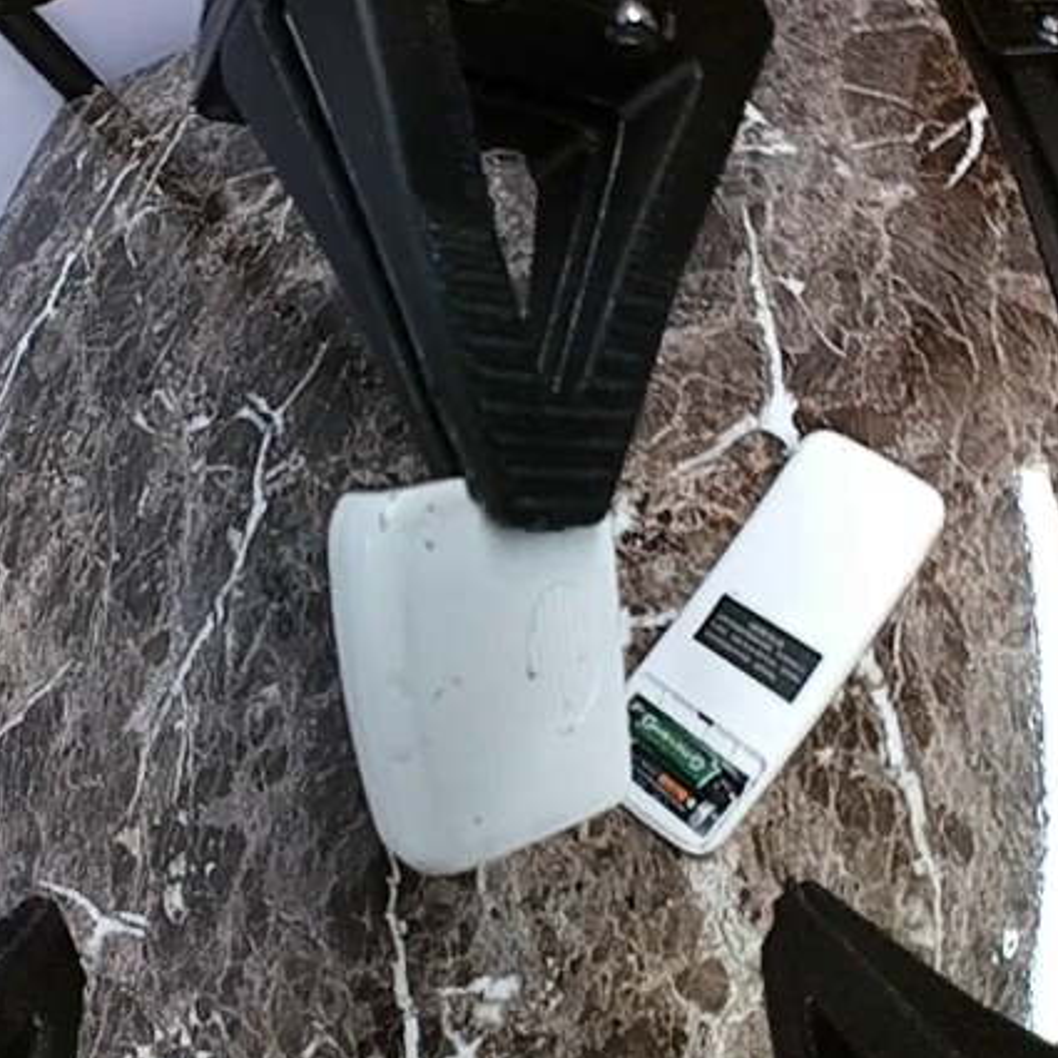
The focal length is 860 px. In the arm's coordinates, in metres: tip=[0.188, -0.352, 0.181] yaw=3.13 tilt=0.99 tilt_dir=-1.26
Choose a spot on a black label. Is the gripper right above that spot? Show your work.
Black label: pixel (738, 636)
Where the gripper would land: (672, 917)
Error right in the image ≈ 0.032 m
Error up in the image ≈ 0.079 m
Image right, in the arm's axes = (cos(yaw), sin(yaw)) = (cos(3.13), sin(3.13)) = (-1.000, 0.012)
Image up, in the arm's axes = (-sin(yaw), cos(yaw)) = (-0.012, -1.000)
Move = error right × image right + error up × image up = 0.032 × (-1.000, 0.012) + 0.079 × (-0.012, -1.000) = (-0.033, -0.079) m
Target = tip + move = (0.188, -0.352) + (-0.033, -0.079) = (0.155, -0.431) m
Length of the move = √((-0.033)² + (-0.079)²) = 0.086 m
Lined up (within 0.02 m)? 0.086 ≥ 0.02, so no
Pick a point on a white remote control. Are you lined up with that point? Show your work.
White remote control: pixel (792, 603)
Where the gripper would land: (672, 917)
Error right in the image ≈ 0.050 m
Error up in the image ≈ 0.086 m
Image right, in the arm's axes = (cos(yaw), sin(yaw)) = (cos(3.13), sin(3.13)) = (-1.000, 0.012)
Image up, in the arm's axes = (-sin(yaw), cos(yaw)) = (-0.012, -1.000)
Move = error right × image right + error up × image up = 0.050 × (-1.000, 0.012) + 0.086 × (-0.012, -1.000) = (-0.051, -0.085) m
Target = tip + move = (0.188, -0.352) + (-0.051, -0.085) = (0.137, -0.437) m
Length of the move = √((-0.051)² + (-0.085)²) = 0.099 m
Lined up (within 0.02 m)? 0.099 ≥ 0.02, so no
